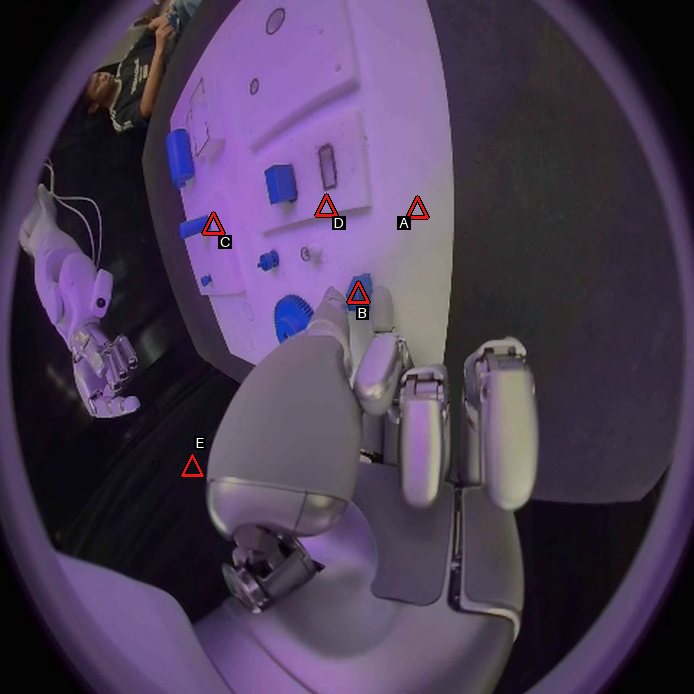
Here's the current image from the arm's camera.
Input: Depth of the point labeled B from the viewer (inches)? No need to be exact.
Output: Maybe 5 inches.
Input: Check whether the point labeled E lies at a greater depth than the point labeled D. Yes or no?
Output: yes
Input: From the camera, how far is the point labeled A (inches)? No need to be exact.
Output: The camera is 4 inches from the point labeled A.
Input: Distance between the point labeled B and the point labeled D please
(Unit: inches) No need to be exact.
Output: Roughly 2 inches.
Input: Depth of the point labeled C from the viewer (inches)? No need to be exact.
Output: Approximately 8 inches.
